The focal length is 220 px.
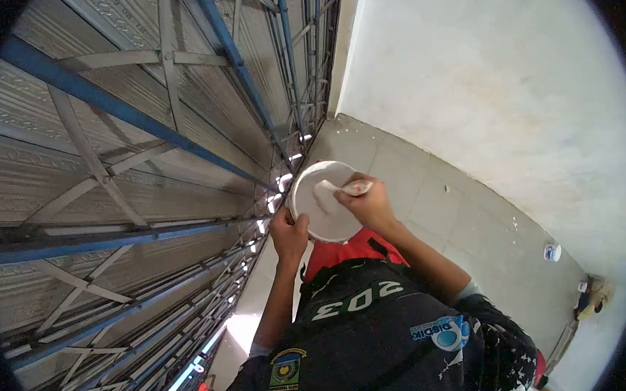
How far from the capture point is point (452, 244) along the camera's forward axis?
1391 millimetres

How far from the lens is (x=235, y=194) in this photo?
70.1cm

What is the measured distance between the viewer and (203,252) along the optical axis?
631 millimetres

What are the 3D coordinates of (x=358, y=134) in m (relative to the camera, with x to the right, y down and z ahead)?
(0.307, -0.408, 1.440)

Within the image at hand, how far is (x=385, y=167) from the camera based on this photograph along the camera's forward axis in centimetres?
144.0

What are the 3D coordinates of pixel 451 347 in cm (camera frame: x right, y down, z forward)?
(13.7, 14.6, 14.7)

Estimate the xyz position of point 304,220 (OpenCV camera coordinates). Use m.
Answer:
(-0.017, 0.049, 0.432)

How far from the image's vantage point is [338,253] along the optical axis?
64.0 centimetres

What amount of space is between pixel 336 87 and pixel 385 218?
2.972 feet

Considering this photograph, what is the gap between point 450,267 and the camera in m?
0.338

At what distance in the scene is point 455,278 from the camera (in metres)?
0.327

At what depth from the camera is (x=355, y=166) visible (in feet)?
4.652

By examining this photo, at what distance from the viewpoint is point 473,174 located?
1.303 metres
